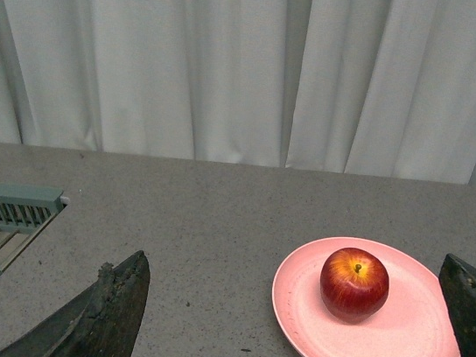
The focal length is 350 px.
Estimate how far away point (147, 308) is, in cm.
42.7
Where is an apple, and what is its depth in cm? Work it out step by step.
Pixel: (353, 283)
Edge pixels: (354, 248), (354, 323)
Size in pixels = 323 − 248 = 75 px
Actual size ≈ 8.7 cm
Depth = focal length × actual size ÷ size in pixels = 350 × 8.7 ÷ 75 = 40.6 cm
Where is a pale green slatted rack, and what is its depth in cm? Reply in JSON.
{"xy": [15, 209], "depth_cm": 63.5}
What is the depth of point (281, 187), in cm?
68.2
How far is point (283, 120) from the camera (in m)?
0.71
